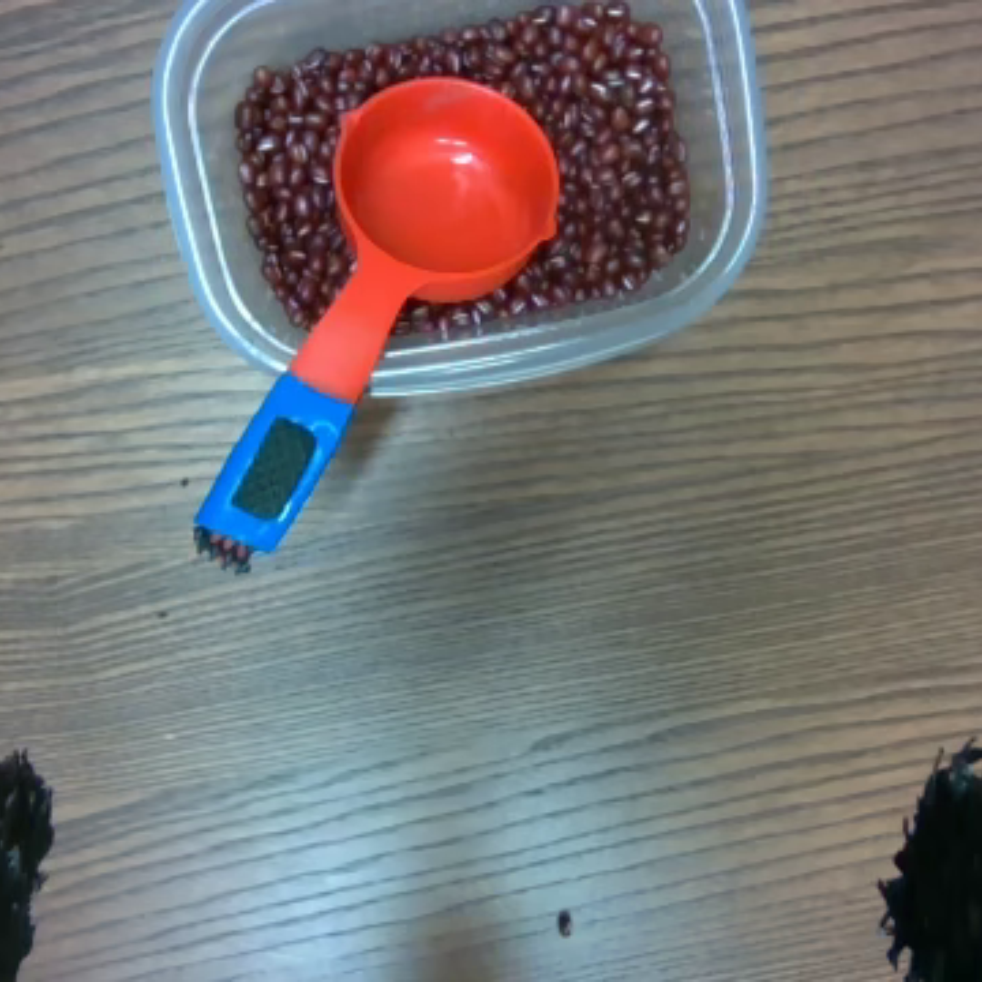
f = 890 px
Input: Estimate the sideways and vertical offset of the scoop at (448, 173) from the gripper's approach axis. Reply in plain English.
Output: Go 0.013 metres to the left and 0.046 metres up.
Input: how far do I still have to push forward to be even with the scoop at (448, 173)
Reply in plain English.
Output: About 0.212 metres along the axis.
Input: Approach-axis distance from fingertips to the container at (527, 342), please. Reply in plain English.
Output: The container: 0.170 metres.
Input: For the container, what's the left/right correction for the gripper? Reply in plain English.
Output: Looks like 0.010 metres to the right.
